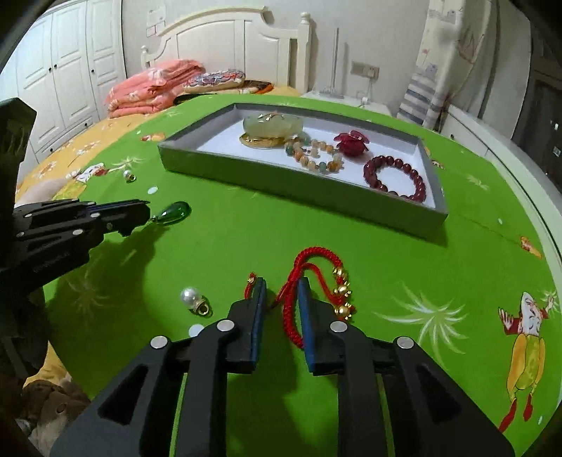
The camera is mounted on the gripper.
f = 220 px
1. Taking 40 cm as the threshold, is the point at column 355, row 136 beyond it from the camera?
No
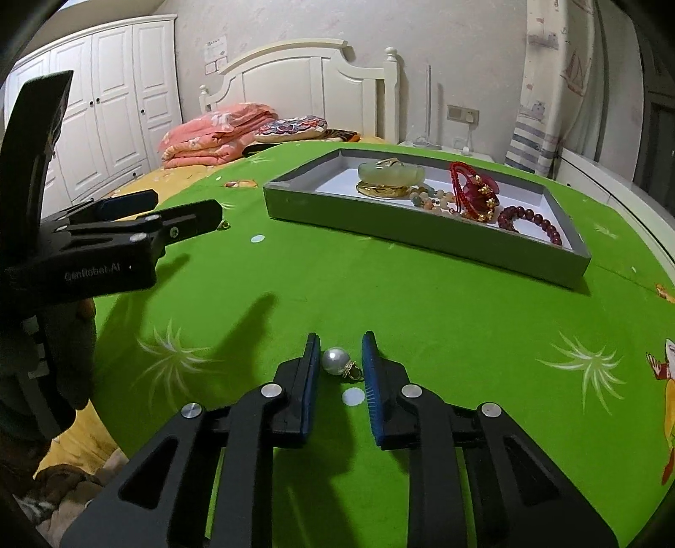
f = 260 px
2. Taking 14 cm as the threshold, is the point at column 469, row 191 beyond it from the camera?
Yes
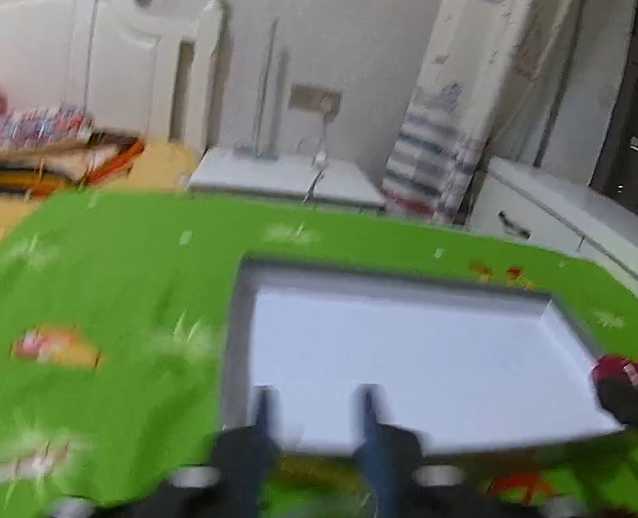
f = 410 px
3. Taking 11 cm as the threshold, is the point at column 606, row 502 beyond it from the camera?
Yes
